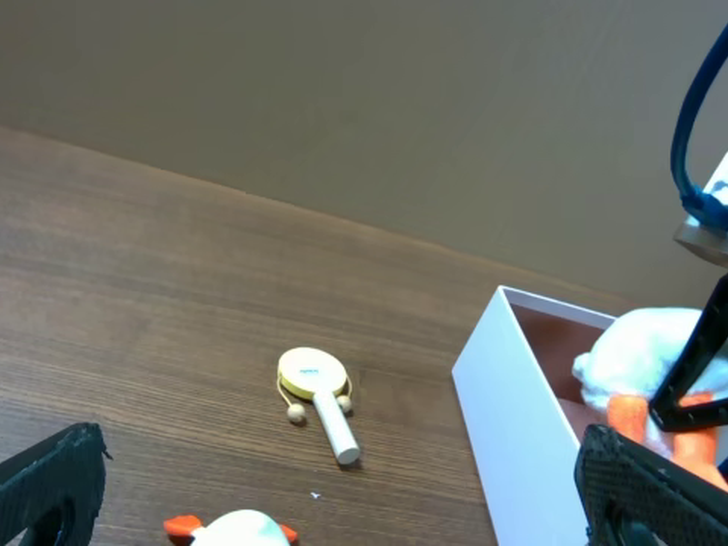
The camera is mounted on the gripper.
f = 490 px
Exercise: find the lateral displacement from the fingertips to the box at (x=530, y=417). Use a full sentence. For the fingers to line up with the box, the hand should shift 4.2 inches to the right.
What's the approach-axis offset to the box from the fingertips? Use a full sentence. Ignoring sideways offset, the box is ahead of the fingertips along the gripper's pointing direction by 5.8 inches.
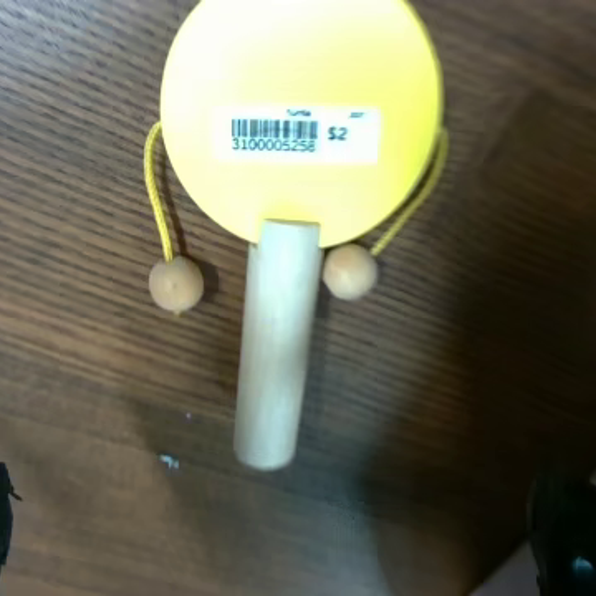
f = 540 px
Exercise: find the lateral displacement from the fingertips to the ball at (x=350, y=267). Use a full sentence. For the fingers to line up with the ball at (x=350, y=267), the hand should shift 0.7 inches to the right.
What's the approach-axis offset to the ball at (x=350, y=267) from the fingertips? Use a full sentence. Ignoring sideways offset, the ball at (x=350, y=267) is ahead of the fingertips along the gripper's pointing direction by 1.3 inches.
